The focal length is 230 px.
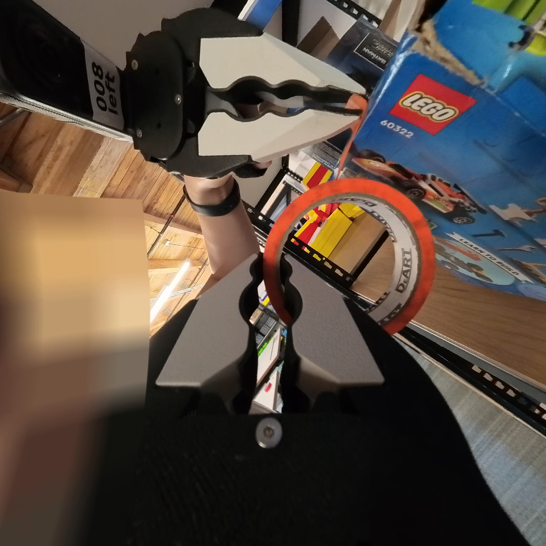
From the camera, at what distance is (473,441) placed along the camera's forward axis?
3.901ft

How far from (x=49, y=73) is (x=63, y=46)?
18 mm

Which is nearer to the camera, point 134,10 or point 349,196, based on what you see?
point 349,196

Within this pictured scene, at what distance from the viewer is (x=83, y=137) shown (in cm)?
164.6

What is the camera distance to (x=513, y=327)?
0.507 feet

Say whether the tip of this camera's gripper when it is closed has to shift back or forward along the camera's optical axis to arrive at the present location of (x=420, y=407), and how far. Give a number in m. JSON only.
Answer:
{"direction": "back", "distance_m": 0.095}

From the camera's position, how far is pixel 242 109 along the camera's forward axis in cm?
16.4

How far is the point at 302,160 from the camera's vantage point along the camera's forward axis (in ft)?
5.290

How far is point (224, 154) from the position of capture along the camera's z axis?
14.8 cm

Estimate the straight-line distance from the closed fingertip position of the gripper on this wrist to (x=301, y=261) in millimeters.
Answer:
360

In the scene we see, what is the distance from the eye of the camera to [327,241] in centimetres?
109.5

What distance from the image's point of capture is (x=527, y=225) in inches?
3.91

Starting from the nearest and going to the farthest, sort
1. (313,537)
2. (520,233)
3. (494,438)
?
1. (313,537)
2. (520,233)
3. (494,438)

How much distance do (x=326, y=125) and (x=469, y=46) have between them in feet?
0.237

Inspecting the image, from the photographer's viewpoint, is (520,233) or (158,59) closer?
(520,233)

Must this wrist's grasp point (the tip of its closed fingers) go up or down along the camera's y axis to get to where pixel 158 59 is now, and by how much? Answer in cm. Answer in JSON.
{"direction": "up", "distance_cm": 12.2}

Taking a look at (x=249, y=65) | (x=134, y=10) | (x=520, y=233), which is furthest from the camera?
(x=134, y=10)

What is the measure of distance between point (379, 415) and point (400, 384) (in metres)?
0.012

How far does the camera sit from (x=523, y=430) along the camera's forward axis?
1.050 m

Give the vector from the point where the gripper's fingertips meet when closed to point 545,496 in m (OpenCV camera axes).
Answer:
(1.045, 0.870, 0.725)

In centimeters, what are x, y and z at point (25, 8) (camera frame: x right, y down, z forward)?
(-10.5, -11.2, 9.7)

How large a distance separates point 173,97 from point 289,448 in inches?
7.58

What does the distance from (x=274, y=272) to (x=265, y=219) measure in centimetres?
41.4

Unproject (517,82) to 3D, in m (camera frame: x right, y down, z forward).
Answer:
(0.065, -0.051, 0.061)

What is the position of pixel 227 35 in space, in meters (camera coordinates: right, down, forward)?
(-0.026, -0.134, 0.130)

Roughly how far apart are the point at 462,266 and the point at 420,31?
0.519ft

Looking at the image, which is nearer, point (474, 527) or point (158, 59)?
point (474, 527)
